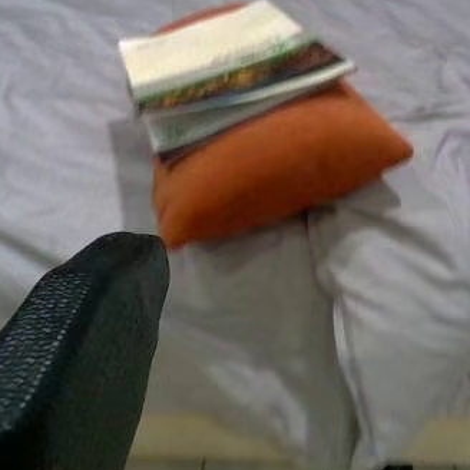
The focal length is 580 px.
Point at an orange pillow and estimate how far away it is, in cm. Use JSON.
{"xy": [298, 156], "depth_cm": 50.5}
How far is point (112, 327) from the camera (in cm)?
7.4
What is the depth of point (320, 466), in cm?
60.7
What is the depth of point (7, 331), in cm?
6.7
